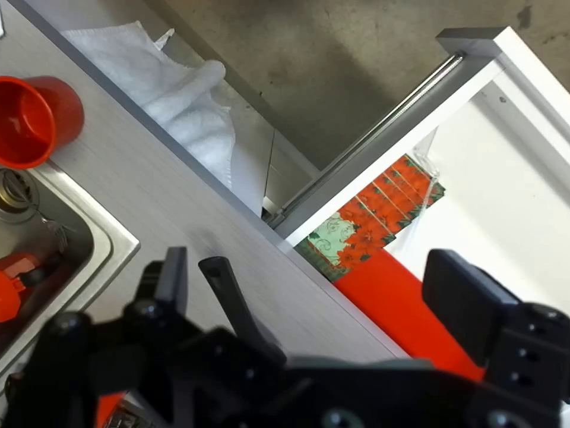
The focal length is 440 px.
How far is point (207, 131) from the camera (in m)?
0.710
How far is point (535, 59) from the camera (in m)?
0.450
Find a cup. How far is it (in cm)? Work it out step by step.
Location: (69, 112)
Edge pixels: (26, 78), (26, 167)
Span in the image = 167 - 78 = 89 px
True span ~ 8.7 cm
Distance = focal length * true span / span in the image = 440 * 8.7 / 89 = 43.0 cm
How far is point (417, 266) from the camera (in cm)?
69.7
